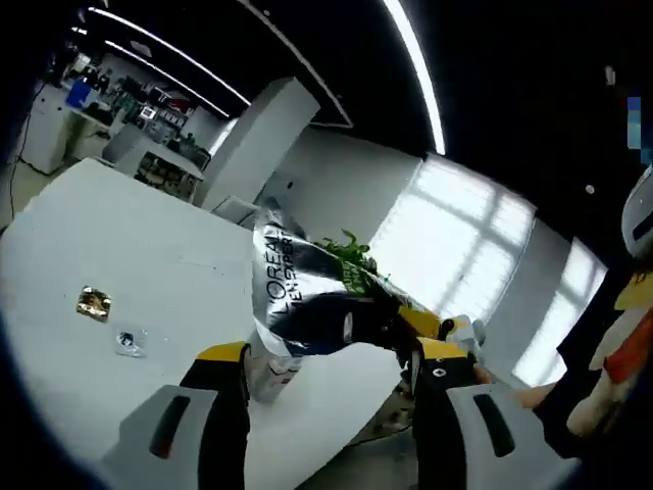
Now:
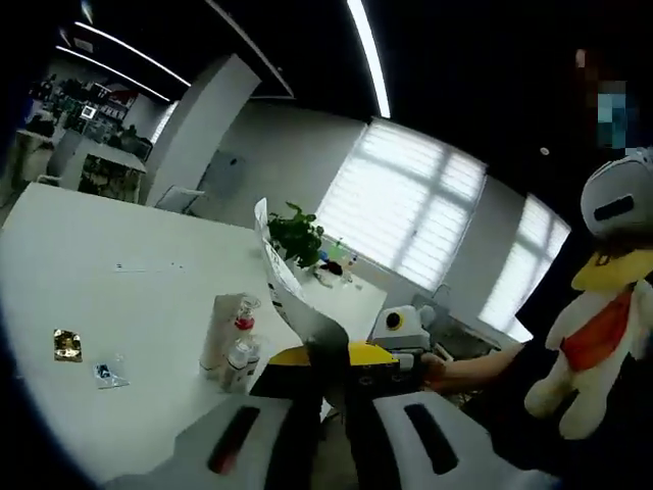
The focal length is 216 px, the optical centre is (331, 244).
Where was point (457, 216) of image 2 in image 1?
[504, 262]
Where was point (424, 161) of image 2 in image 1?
[476, 202]
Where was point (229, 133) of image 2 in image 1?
[287, 156]
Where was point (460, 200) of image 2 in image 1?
[508, 244]
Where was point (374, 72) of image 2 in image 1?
[431, 108]
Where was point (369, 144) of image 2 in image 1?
[424, 180]
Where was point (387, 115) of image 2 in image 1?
[442, 152]
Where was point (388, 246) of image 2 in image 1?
[434, 289]
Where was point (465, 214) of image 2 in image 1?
[512, 260]
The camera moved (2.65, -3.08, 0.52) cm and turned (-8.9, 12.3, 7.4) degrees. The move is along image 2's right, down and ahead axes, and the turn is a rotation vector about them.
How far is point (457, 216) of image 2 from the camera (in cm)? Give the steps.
Same point in image 1: (504, 262)
Lens distortion: too large to triangulate
Estimated depth ≈ 232.2 cm
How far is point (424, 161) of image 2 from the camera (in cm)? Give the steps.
Same point in image 1: (476, 202)
Lens distortion: too large to triangulate
Estimated depth ≈ 248.4 cm
